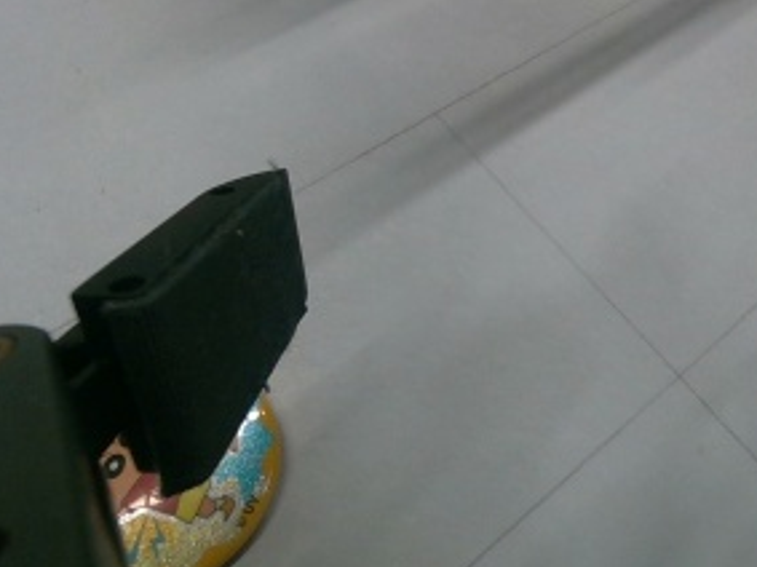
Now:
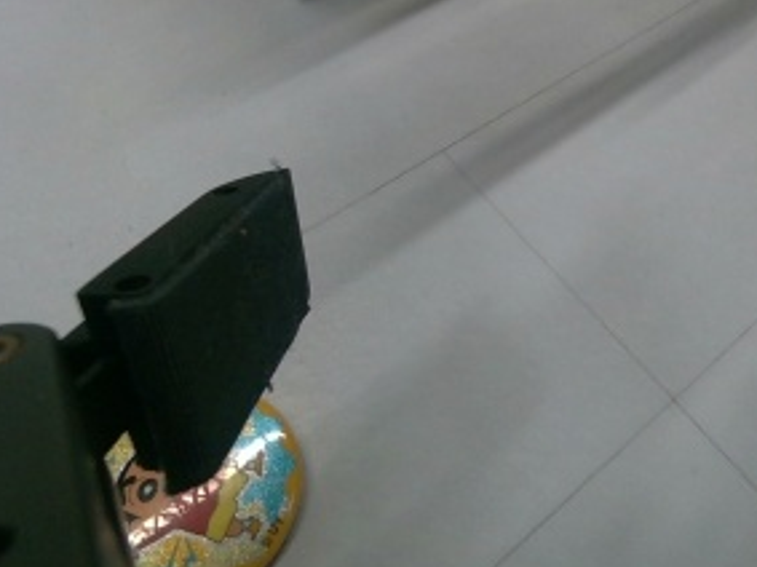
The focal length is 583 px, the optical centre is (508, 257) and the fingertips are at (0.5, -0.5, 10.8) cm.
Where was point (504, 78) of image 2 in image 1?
[502, 38]
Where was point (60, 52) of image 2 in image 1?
[32, 7]
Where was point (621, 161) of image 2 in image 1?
[626, 126]
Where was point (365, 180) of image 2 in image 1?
[353, 143]
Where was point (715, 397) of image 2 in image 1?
[723, 373]
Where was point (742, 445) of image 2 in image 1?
[750, 423]
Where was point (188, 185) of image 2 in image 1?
[166, 148]
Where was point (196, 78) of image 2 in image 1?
[177, 36]
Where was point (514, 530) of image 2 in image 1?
[508, 512]
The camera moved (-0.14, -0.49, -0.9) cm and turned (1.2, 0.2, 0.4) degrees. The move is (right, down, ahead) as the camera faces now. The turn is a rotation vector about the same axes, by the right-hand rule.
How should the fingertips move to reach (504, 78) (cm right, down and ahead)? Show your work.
In image 1: (502, 38)
Lens distortion: small
With the camera's turn undone = (502, 38) rotated by (-1.2, -0.2, -0.4) degrees = (499, 52)
Parallax in y = 52 - 78 = -26 px
Pixels from centre = 52 - 257 = -205 px
Depth = (focal length · move down - pixels from centre · move ahead) / parallax = (583 · (-0.49) - (-205) · (-0.9)) / (-26) = (-285.67 - 184.5) / (-26) = -470.17 / (-26) = 18.1 cm
Right of the camera = (x - centre x) · depth / focal length = (504 - 508) · 18.1 / 583 = -0.1 cm
Down from the camera = (y - centre y) · depth / focal length = (78 - 257) · 18.1 / 583 = -5.6 cm
Offset = (right, down, depth) - fingertips = (-0.1, -5.6, 18.1) - (0.5, -0.5, 10.8) = (-0.6, -5.1, 7.3) cm
Between the fingers? no
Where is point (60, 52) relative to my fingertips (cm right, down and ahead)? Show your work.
In image 1: (32, 7)
Lens distortion: small
With the camera's turn undone = (32, 7) rotated by (-1.2, -0.2, -0.4) degrees = (31, 24)
Parallax in x = 31 - 60 = -29 px
Pixels from centre = 31 - 508 = -477 px
Depth = (focal length · move right - pixels from centre · move ahead) / parallax = (583 · (-0.14) - (-477) · (-0.9)) / (-29) = (-81.62 - 429.3) / (-29) = -510.92 / (-29) = 17.6 cm
Right of the camera ≈ -13.7 cm
Down from the camera ≈ -6.3 cm
Offset = (right, down, depth) - fingertips = (-13.7, -6.3, 17.6) - (0.5, -0.5, 10.8) = (-14.2, -5.8, 6.8) cm
Between the fingers? no
